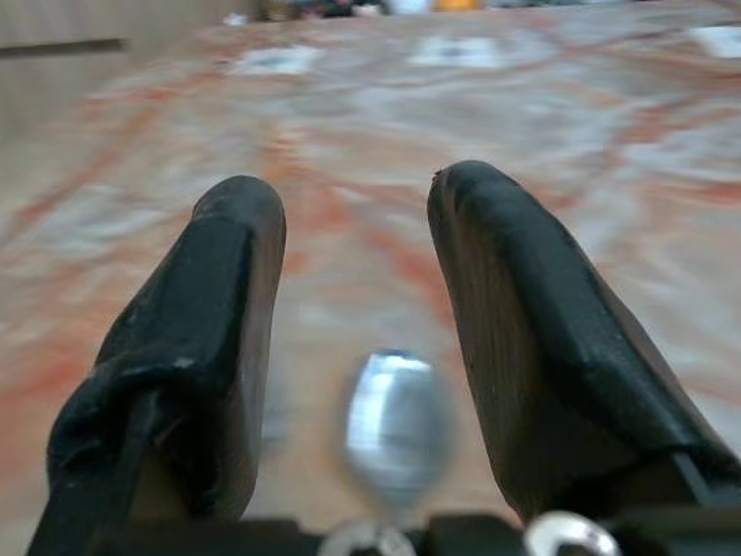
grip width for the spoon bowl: 3.6 cm.
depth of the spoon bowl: 18.6 cm.
